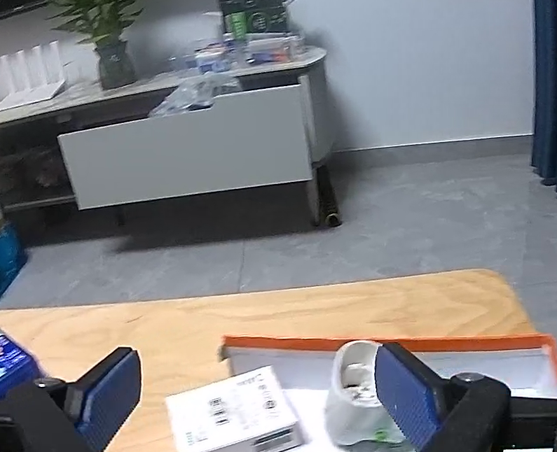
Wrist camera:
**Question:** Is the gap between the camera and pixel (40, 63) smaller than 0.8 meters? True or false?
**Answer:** false

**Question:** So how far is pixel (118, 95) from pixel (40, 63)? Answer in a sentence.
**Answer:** Between pixel (118, 95) and pixel (40, 63), the distance is 0.46 meters.

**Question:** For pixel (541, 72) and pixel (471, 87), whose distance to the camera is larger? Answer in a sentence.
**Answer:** Of pixel (541, 72) and pixel (471, 87), the more remote from the camera is pixel (471, 87).

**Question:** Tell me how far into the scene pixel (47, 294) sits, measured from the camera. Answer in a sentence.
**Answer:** The estimated depth of pixel (47, 294) from the camera is 1.27 meters.

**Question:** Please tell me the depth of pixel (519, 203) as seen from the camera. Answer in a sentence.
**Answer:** From the viewpoint of this photo, pixel (519, 203) is 1.38 meters away.

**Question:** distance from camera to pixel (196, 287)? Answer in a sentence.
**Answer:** The estimated depth of pixel (196, 287) from the camera is 1.21 meters.

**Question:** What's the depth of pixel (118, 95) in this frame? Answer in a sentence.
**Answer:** Pixel (118, 95) lies at roughly 1.25 meters from the camera.

